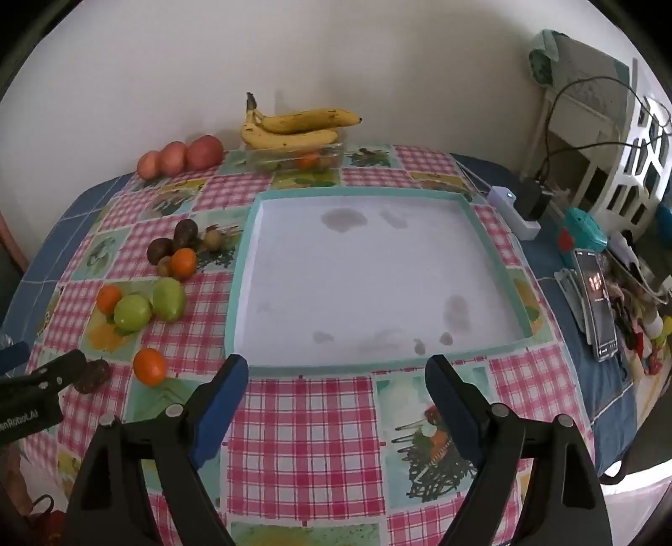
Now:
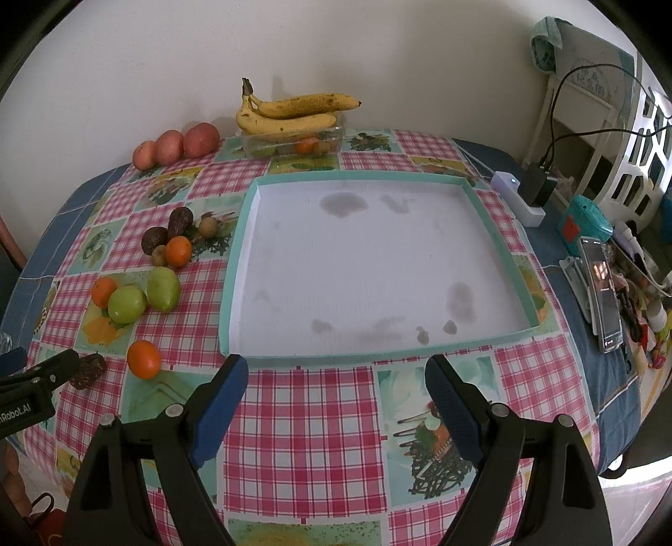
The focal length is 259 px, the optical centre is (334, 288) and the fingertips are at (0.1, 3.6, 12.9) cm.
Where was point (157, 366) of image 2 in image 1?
[163, 373]
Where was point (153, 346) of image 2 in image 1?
[159, 354]
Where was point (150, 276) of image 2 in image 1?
[156, 285]
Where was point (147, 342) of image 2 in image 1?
[153, 350]
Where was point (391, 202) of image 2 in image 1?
[390, 217]
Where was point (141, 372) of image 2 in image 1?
[146, 378]
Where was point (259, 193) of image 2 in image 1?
[263, 207]
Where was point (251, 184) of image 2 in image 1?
[255, 198]
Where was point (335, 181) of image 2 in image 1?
[336, 196]
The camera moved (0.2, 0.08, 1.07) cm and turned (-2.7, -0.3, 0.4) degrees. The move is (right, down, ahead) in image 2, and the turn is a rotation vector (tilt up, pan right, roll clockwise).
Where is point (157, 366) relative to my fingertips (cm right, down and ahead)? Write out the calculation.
Match in image 1: (163, 373)
Lens distortion: too large to triangulate
Depth ~ 18.2 cm
Right of the camera ~ -15.7 cm
Down from the camera ~ 6.9 cm
Offset = (right, down, depth) - fingertips = (-15.7, 6.9, 18.2) - (0.1, 3.6, 12.9) = (-15.8, 3.3, 5.3) cm
Would the fingertips close on that exact spot? no
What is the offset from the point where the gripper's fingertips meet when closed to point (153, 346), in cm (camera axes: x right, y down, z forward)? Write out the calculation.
Match in image 1: (159, 354)
Lens distortion: too large to triangulate
Depth ~ 18.8 cm
Right of the camera ~ -16.4 cm
Down from the camera ~ 5.3 cm
Offset = (right, down, depth) - fingertips = (-16.4, 5.3, 18.8) - (0.1, 3.6, 12.9) = (-16.5, 1.7, 5.9) cm
Would the fingertips close on that exact spot? no
